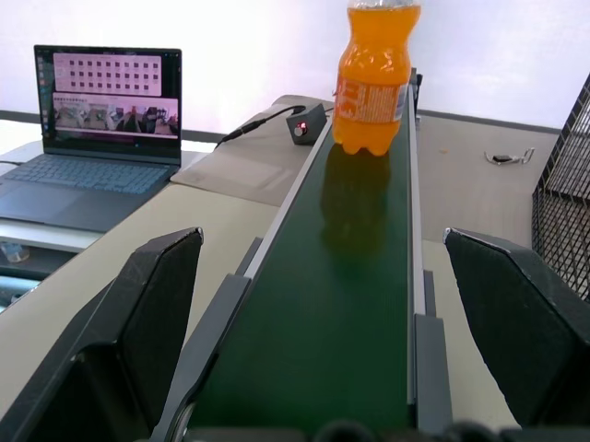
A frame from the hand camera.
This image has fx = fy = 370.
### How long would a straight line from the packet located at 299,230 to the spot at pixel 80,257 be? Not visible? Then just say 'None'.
None

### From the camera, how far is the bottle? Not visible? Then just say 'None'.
Approximately 29.1 centimeters.

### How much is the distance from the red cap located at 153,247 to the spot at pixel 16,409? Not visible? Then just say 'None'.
None

